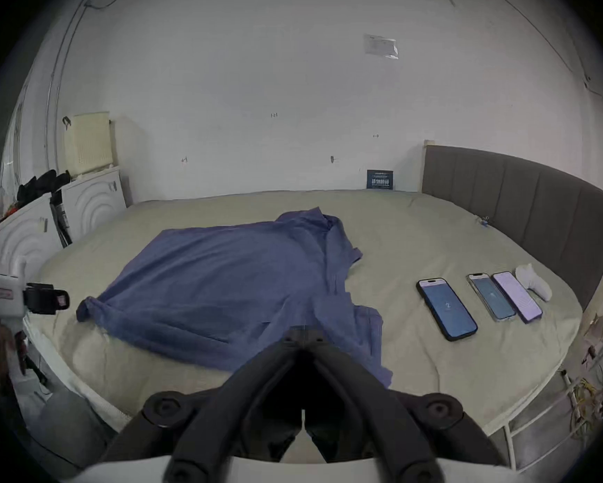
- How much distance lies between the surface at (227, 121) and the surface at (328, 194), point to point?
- 76.5 cm.
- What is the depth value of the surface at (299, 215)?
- 57.1 cm.
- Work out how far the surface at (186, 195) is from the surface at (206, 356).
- 128.7 cm.
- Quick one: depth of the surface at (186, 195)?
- 121.4 cm.
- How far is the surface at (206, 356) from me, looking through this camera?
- 22.9 cm.
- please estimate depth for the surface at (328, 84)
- 90.5 cm.
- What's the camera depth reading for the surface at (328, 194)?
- 101.1 cm.
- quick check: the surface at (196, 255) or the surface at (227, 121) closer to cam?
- The surface at (196, 255).
